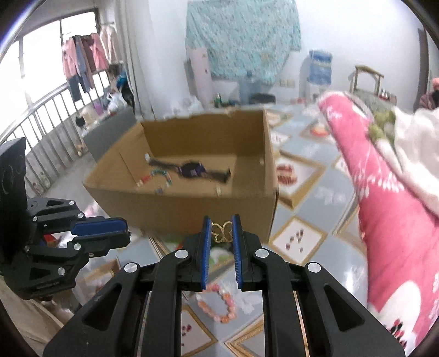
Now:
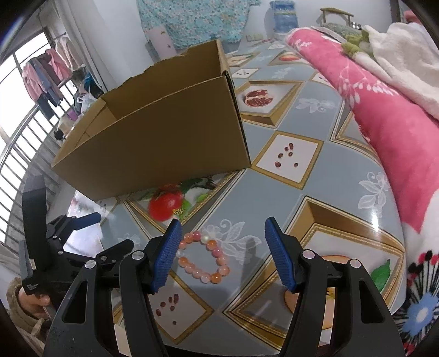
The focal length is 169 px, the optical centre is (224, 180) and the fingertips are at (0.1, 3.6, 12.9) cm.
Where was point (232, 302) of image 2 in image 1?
[232, 337]
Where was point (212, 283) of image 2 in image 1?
[221, 322]
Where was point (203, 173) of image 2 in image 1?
[228, 238]
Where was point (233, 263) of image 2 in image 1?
[240, 312]
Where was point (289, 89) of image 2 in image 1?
[312, 172]
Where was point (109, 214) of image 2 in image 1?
[132, 244]
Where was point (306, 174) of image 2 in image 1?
[306, 259]
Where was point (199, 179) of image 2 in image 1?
[224, 242]
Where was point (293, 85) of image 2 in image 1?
[316, 169]
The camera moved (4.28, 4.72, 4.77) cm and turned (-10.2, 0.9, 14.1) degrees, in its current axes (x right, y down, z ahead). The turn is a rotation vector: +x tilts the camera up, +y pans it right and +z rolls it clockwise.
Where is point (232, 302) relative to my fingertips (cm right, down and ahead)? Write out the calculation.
In image 1: (232, 337)
Lens distortion: too large to triangulate
Depth by eye ≈ 11.7 cm
Right of the camera ≈ 0.7 cm
Down from the camera ≈ 10.5 cm
From the fingertips = (right, down, depth) - fingertips = (0.7, 10.5, 11.7) - (0.1, 3.6, 12.9) = (0.6, 6.9, -1.2) cm
Would closing now pinch that exact spot? no
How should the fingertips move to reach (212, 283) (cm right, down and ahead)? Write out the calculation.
In image 1: (221, 322)
Lens distortion: too large to triangulate
Depth by eye ≈ 13.2 cm
Right of the camera ≈ -1.1 cm
Down from the camera ≈ 9.3 cm
From the fingertips = (right, down, depth) - fingertips = (-1.1, 9.3, 13.2) - (0.1, 3.6, 12.9) = (-1.2, 5.7, 0.3) cm
Would closing now pinch that exact spot? no
